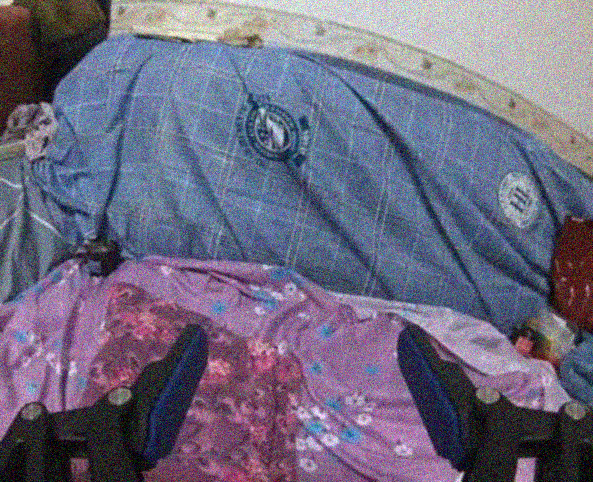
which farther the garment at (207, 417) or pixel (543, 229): pixel (543, 229)
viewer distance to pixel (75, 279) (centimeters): 49.4
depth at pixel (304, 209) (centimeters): 61.1
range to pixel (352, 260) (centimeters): 61.6
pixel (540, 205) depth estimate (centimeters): 60.9
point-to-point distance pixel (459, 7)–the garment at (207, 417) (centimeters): 108.6
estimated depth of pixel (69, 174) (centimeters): 56.7
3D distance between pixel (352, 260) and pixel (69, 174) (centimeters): 61.2
